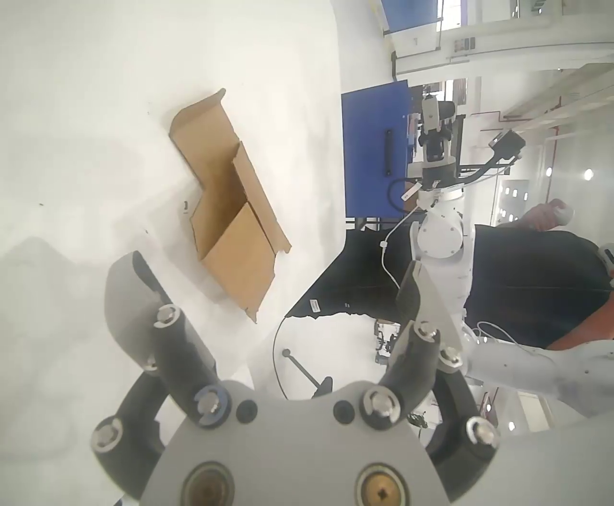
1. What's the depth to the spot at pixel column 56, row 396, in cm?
12.8 cm
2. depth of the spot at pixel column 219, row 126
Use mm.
234 mm
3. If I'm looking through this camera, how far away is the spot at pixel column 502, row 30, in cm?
382.9 cm
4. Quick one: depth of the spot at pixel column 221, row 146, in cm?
23.8 cm
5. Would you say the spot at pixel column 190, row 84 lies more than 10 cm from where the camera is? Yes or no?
yes
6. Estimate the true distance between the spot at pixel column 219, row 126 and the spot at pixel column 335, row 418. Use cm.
26.4 cm
